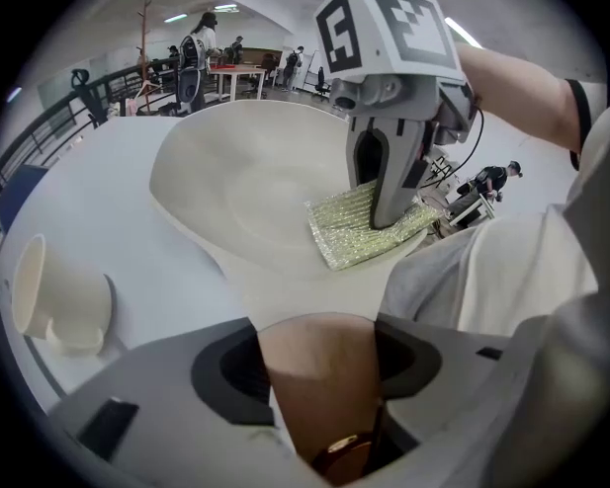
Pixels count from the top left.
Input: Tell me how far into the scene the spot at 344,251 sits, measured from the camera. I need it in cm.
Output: 14.0cm
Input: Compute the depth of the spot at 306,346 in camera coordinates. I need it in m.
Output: 0.070m
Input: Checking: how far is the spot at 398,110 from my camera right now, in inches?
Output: 2.6in
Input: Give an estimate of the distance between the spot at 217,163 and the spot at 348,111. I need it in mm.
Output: 181mm
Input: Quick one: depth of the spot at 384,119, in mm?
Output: 82mm
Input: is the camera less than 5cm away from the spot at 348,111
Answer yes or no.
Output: no
